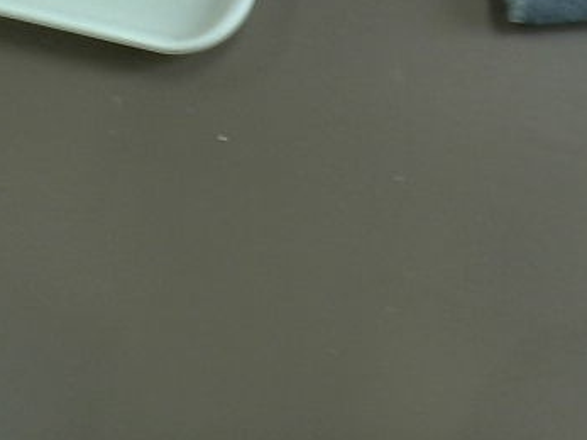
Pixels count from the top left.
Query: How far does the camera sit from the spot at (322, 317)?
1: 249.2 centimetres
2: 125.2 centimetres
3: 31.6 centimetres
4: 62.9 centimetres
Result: 3
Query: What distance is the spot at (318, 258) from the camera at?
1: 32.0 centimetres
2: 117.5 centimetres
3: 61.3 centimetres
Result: 1
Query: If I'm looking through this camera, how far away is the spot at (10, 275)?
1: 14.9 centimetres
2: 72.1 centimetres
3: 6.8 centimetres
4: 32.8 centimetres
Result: 4
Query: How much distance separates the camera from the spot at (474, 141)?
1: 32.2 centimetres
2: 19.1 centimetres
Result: 1
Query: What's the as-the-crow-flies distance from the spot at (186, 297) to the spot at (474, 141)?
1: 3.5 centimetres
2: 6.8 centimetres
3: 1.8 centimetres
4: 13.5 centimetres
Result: 4
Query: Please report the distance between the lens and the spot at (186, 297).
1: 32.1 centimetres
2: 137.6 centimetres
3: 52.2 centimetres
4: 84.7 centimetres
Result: 1
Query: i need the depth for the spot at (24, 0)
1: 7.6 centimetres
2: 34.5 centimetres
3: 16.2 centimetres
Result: 2
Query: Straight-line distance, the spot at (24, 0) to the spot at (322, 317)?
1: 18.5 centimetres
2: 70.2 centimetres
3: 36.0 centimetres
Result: 1
